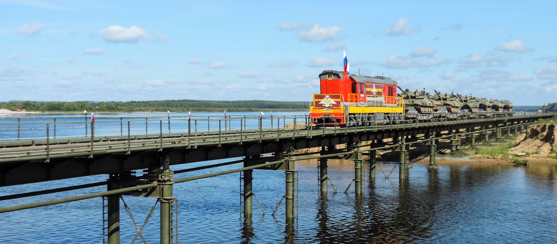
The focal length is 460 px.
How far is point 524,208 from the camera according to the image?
3703 cm

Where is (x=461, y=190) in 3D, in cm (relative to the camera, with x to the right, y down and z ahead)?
(1772, 660, 4488)

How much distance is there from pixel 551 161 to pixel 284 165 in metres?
50.8

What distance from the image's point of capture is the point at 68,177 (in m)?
17.5

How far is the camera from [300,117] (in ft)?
103

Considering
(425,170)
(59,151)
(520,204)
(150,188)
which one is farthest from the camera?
(425,170)

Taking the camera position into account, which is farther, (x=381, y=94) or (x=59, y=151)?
(x=381, y=94)

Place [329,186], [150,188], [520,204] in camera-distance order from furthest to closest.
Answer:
[329,186]
[520,204]
[150,188]

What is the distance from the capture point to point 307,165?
65.9 m

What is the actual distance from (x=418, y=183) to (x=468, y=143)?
1220 inches

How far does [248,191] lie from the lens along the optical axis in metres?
32.0

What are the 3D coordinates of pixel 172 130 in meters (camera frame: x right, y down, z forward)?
(-5.75, 0.46, 25.11)

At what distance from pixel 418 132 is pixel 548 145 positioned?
29.1 meters

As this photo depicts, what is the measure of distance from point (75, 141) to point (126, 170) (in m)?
4.69

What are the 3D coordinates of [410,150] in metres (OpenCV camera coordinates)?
(20.55, 4.41, 72.06)

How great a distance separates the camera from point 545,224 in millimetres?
32156

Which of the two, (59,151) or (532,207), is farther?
(532,207)

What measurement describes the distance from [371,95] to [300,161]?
87.4ft

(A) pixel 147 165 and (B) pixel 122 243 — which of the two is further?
(B) pixel 122 243

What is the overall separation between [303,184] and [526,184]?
23189mm

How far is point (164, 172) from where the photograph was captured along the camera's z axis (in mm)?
21016

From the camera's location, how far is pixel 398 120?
47.7m

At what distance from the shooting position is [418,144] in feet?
241
